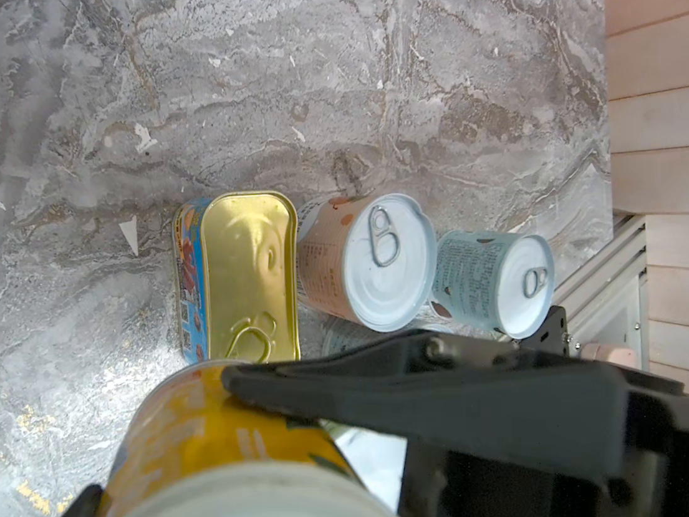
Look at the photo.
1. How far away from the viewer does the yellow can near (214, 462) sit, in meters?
0.067 meters
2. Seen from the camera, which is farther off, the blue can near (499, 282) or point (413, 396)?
the blue can near (499, 282)
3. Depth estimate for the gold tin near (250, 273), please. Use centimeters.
20.7 centimeters
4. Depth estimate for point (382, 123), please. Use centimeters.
32.4 centimeters
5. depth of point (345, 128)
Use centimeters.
30.1 centimeters
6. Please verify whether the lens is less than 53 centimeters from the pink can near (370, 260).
yes
